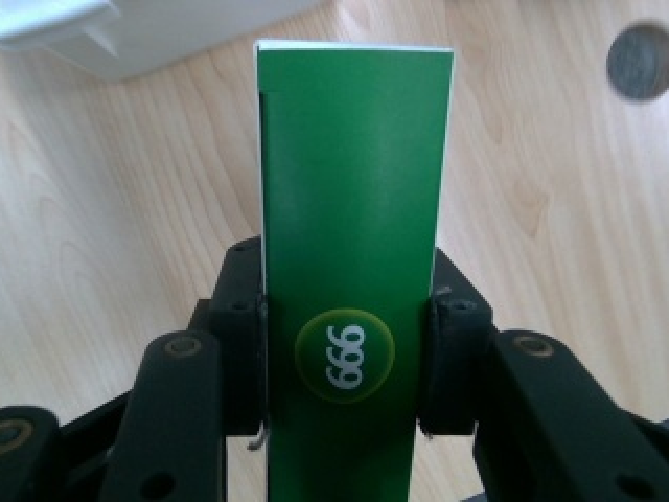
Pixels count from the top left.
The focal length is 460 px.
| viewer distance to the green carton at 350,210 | 7.6 centimeters |
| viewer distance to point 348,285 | 7.9 centimeters |
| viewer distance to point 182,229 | 27.8 centimeters |
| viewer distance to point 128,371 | 28.7 centimeters |
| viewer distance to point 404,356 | 8.4 centimeters |
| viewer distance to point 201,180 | 27.6 centimeters |
